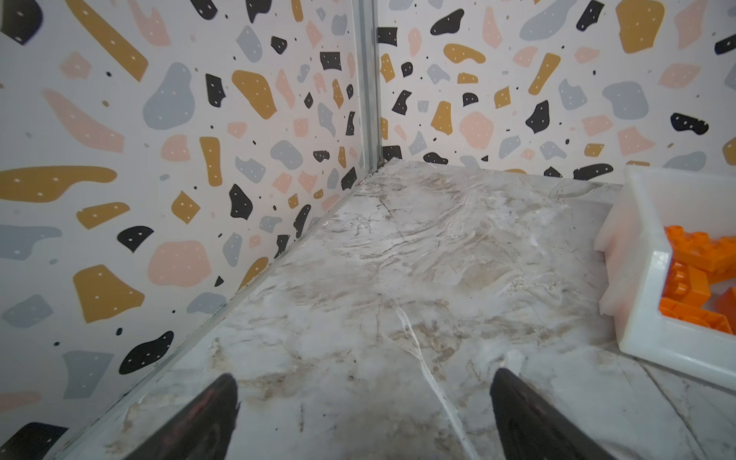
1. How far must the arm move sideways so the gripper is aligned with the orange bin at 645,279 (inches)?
Right 7.3 inches
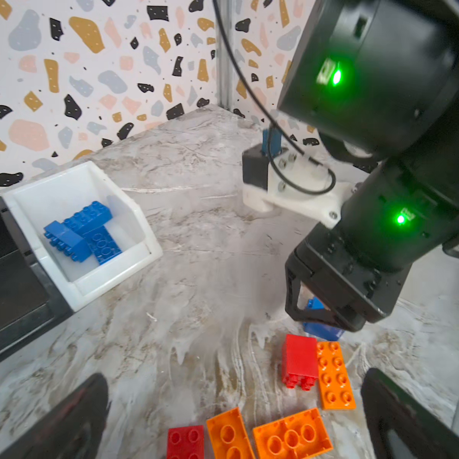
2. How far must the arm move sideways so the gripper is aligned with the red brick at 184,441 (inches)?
Left 1.6 inches
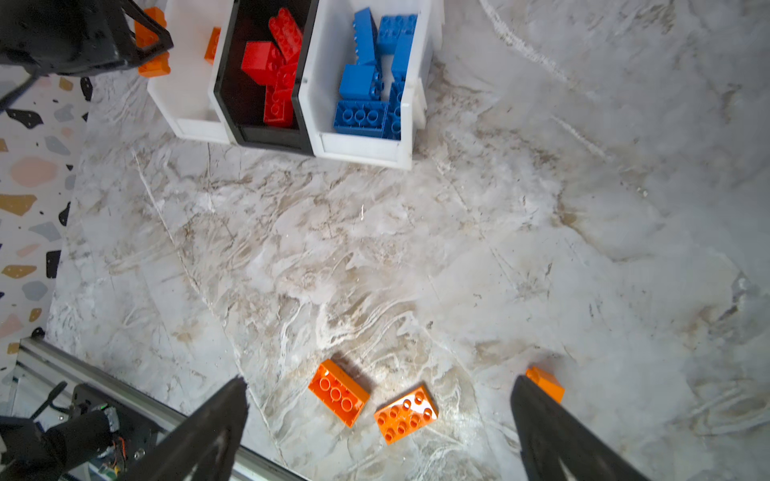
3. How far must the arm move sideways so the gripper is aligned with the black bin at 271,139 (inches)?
Left 5.2 inches
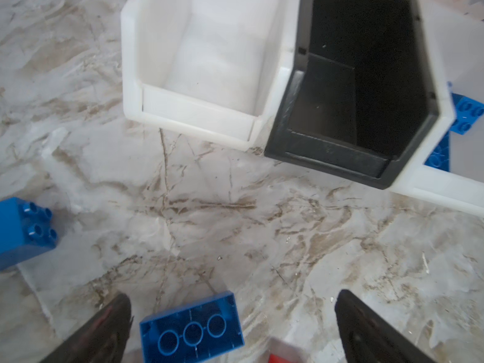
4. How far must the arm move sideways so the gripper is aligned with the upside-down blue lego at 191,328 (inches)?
Left 1.1 inches
